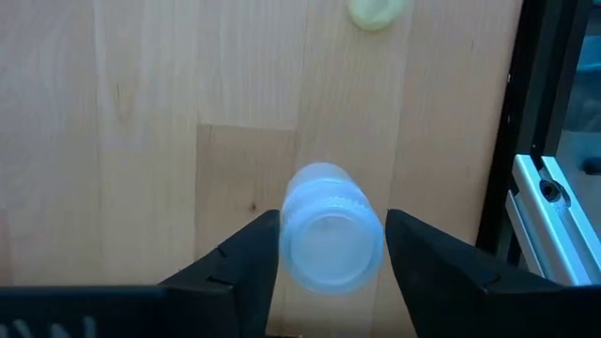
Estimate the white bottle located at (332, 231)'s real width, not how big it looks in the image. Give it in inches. 1.2 inches.
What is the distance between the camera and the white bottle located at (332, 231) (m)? 0.089 meters.
